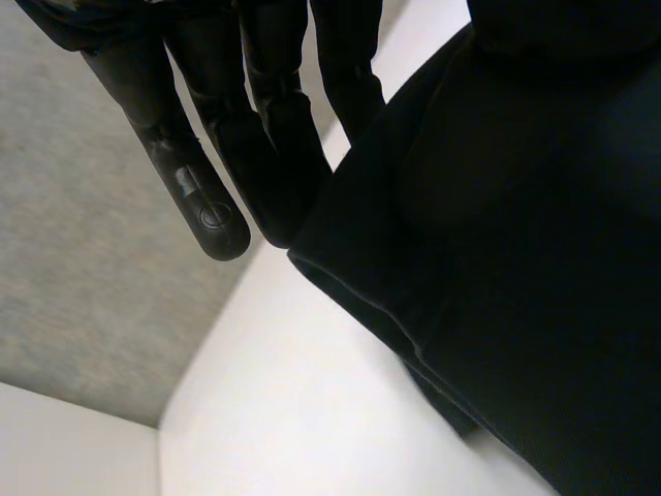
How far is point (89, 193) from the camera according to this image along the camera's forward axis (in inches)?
24.17

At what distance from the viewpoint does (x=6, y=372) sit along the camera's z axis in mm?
614

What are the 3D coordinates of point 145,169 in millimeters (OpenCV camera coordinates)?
(-295, -129, 639)

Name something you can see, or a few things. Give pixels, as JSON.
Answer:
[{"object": "shorts", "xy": [516, 259]}]

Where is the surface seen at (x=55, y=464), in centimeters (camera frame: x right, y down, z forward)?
(-35.8, 27.6, 52.1)

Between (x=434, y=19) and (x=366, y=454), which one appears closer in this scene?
(x=366, y=454)

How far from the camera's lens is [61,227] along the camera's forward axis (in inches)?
23.91

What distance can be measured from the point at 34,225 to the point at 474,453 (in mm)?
653

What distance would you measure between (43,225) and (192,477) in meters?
0.421

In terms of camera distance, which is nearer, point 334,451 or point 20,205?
point 334,451

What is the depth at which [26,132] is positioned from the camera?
1.868 feet

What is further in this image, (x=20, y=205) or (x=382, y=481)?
(x=20, y=205)

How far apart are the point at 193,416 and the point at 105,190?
36.8cm

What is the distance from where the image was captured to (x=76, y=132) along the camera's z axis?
59.3 centimetres

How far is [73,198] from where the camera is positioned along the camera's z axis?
0.607m

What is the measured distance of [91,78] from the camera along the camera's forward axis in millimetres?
589

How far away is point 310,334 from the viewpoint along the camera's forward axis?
432 mm

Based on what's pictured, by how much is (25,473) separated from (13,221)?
1.111ft
